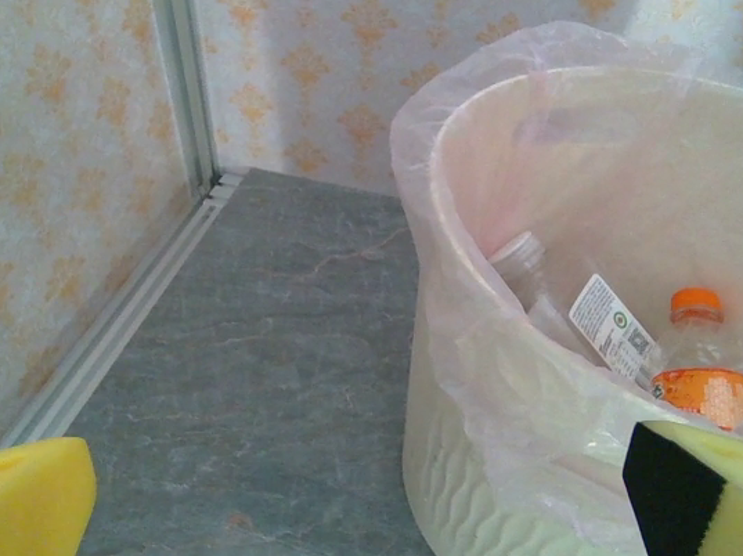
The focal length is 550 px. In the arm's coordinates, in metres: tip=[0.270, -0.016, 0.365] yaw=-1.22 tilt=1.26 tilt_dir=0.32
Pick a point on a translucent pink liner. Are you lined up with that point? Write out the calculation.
Translucent pink liner: at (523, 56)
Spot straight below the gripper: below the image
Error right in the image ≈ 0.105 m
Error up in the image ≈ 0.272 m
Image right, in the arm's axes = (cos(yaw), sin(yaw)) = (cos(-1.22), sin(-1.22)) = (0.344, -0.939)
Image up, in the arm's axes = (-sin(yaw), cos(yaw)) = (0.939, 0.344)
Move = error right * image right + error up * image up = 0.105 * (0.344, -0.939) + 0.272 * (0.939, 0.344) = (0.292, -0.005) m
Goal = tip + move = (0.270, -0.016) + (0.292, -0.005) = (0.562, -0.021) m
Distance to move = sqrt(0.292^2 + (-0.005)^2) = 0.292 m
Lined up (within 0.02 m)? 0.292 >= 0.02, so no
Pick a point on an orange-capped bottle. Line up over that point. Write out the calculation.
Orange-capped bottle: at (696, 360)
Spot straight below the gripper: below the image
Error right in the image ≈ 0.241 m
Error up in the image ≈ 0.166 m
Image right, in the arm's axes = (cos(yaw), sin(yaw)) = (cos(-1.22), sin(-1.22)) = (0.344, -0.939)
Image up, in the arm's axes = (-sin(yaw), cos(yaw)) = (0.939, 0.344)
Move = error right * image right + error up * image up = 0.241 * (0.344, -0.939) + 0.166 * (0.939, 0.344) = (0.239, -0.169) m
Goal = tip + move = (0.270, -0.016) + (0.239, -0.169) = (0.509, -0.185) m
Distance to move = sqrt(0.239^2 + (-0.169)^2) = 0.293 m
Lined up before moving (within 0.02 m)? 0.293 >= 0.02, so no
